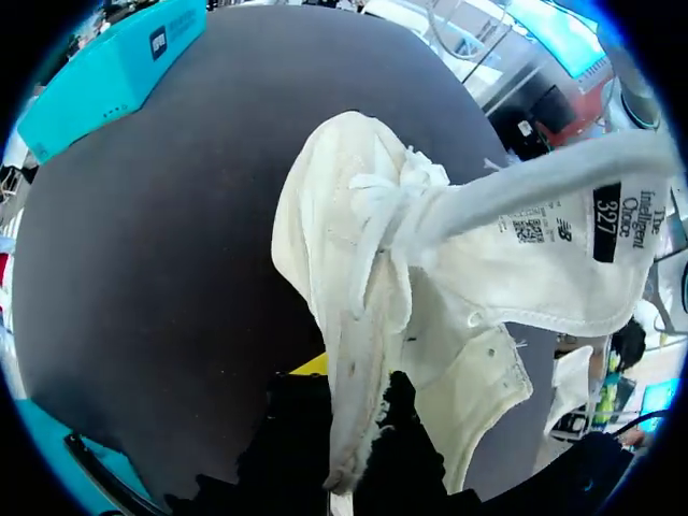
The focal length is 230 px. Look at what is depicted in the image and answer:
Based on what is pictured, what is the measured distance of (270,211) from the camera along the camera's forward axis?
18.0 centimetres

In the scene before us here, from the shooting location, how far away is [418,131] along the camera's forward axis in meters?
0.26

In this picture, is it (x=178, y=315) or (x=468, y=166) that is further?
(x=468, y=166)

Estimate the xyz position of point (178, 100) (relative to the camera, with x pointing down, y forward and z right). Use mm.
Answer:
(-210, 177, -210)

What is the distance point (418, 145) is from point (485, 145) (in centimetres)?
18.6

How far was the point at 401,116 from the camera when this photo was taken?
25.9cm

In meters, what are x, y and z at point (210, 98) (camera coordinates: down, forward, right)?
(-0.204, 0.190, -0.163)

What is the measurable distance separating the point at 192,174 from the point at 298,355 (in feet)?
0.61

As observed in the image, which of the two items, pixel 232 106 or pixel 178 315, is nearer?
pixel 178 315

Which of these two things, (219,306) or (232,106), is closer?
(219,306)

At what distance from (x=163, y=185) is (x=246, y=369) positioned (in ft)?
0.59

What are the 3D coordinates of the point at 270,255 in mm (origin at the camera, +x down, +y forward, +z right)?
(-6, 172, -56)

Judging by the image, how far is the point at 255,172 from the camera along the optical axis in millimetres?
184

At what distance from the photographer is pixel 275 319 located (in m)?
0.16

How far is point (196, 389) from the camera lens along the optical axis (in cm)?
13.0

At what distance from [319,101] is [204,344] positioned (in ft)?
0.93

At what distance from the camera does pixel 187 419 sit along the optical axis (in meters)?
0.12

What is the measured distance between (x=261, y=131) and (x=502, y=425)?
48.0 cm

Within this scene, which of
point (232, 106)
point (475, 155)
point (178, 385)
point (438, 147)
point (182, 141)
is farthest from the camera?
point (475, 155)

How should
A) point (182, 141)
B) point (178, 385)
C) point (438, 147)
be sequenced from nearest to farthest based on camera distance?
point (178, 385)
point (182, 141)
point (438, 147)

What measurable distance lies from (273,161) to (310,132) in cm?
5.6

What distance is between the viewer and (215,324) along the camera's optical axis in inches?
5.84

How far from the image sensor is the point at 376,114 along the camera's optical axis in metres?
0.25
